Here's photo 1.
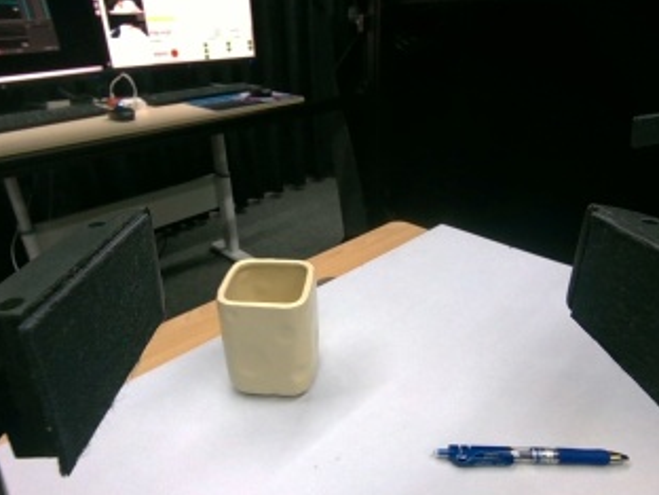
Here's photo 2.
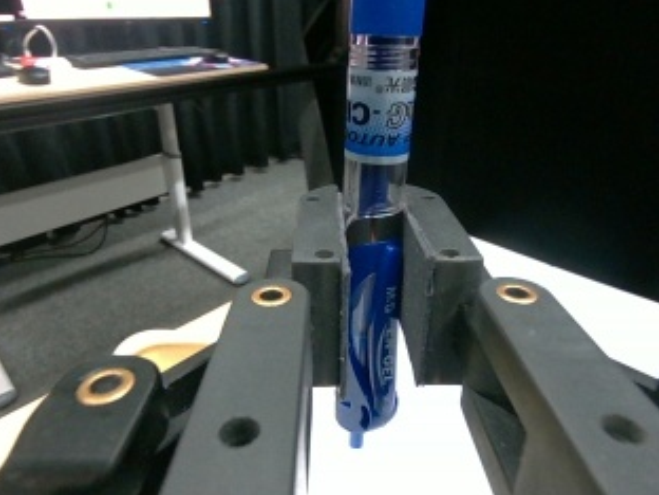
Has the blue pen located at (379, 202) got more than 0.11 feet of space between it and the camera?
Yep
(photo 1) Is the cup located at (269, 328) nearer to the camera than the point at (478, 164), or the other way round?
cup located at (269, 328)
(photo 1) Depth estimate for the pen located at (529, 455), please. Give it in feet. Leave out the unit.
1.2
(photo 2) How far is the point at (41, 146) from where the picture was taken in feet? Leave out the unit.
5.6
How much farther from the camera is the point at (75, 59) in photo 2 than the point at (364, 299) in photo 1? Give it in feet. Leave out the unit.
2.2
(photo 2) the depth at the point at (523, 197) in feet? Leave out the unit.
3.3
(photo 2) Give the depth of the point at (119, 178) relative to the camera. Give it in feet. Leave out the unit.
5.2
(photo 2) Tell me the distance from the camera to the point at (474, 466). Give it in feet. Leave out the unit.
1.0
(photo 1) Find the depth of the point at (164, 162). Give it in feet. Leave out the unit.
7.1
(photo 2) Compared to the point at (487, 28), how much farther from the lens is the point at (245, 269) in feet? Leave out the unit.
2.4
